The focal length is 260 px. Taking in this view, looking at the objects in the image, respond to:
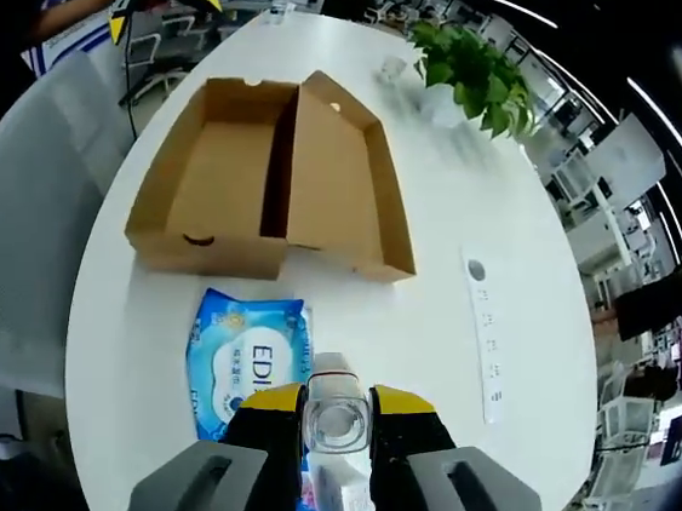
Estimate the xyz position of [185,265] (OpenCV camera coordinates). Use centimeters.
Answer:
(-16.0, 0.9, 23.1)

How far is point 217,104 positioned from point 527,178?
92.6 centimetres

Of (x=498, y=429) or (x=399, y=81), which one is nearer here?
(x=498, y=429)

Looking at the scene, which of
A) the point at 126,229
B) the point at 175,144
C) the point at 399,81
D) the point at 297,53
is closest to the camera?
the point at 126,229

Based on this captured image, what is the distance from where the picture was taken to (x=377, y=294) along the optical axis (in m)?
0.32

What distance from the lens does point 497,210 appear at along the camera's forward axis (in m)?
0.51

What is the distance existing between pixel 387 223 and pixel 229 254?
0.691 feet

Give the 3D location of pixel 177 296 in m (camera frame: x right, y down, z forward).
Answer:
(-0.180, 0.043, 0.239)

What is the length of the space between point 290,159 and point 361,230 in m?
0.12

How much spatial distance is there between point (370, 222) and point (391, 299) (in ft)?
0.35

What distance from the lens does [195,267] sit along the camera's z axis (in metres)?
0.23

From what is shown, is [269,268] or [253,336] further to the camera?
[269,268]

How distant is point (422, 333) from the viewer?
1.024ft

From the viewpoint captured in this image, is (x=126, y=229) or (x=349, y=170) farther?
(x=349, y=170)

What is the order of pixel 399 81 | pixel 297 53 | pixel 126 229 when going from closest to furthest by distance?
pixel 126 229 < pixel 297 53 < pixel 399 81

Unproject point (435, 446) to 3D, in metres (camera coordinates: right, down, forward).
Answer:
(0.028, 0.056, 0.057)

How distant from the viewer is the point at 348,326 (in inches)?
11.28

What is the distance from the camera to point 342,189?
0.31 meters

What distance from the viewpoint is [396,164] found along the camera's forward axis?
0.45 m

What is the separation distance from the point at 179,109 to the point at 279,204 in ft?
1.11

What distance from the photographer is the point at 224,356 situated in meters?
0.20

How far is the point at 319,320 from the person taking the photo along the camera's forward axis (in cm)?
27.9

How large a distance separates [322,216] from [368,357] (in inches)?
6.55
